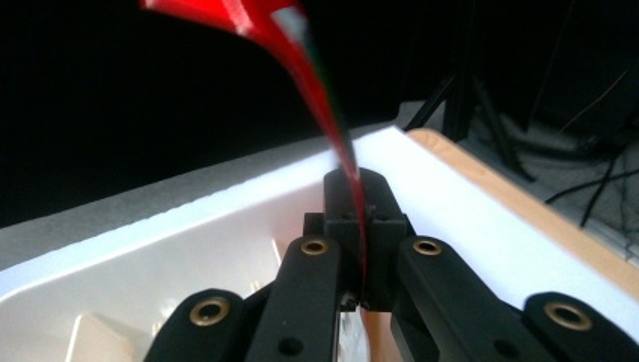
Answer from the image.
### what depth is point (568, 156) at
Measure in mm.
Approximately 1238 millimeters.

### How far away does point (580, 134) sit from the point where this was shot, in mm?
It's about 1197 millimeters away.

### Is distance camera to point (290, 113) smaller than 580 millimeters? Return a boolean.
False

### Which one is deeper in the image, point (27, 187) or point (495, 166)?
Probably point (495, 166).

